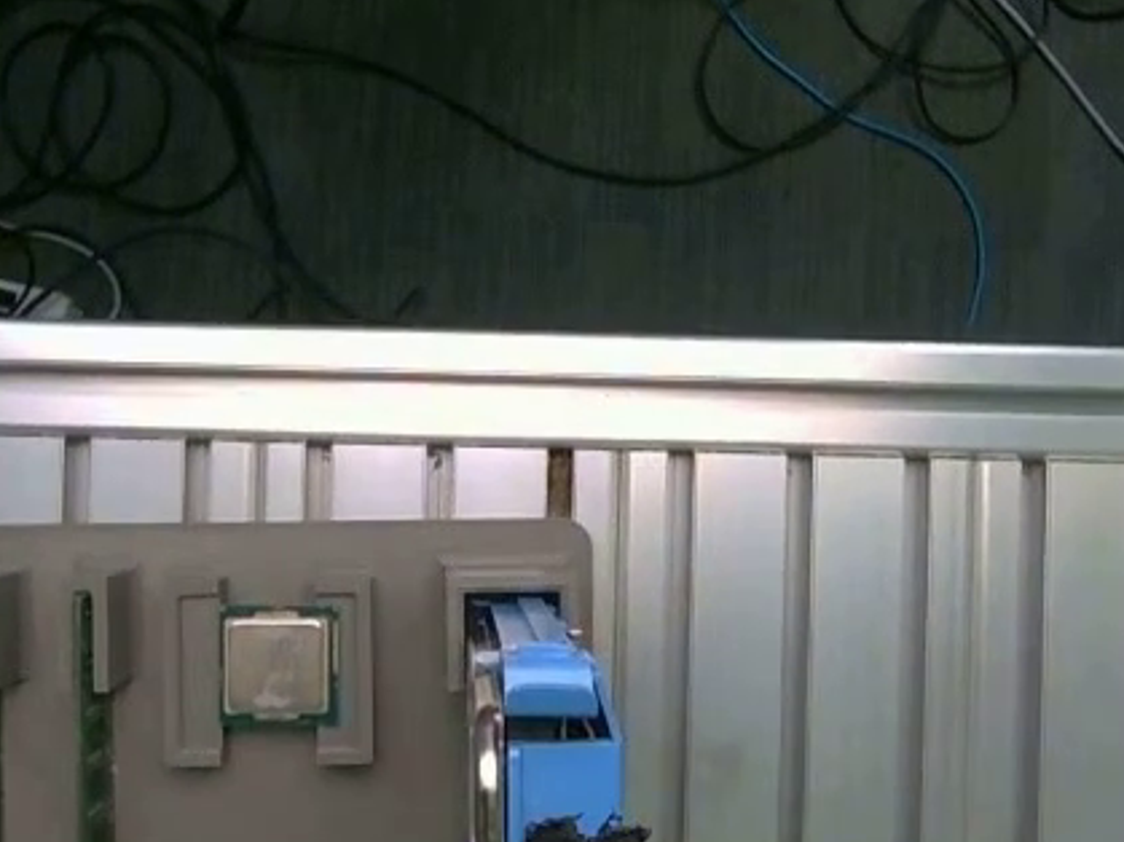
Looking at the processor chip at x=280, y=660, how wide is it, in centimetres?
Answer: 3.4 centimetres.
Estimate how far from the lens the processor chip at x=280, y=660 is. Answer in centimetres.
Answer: 32.8 centimetres.
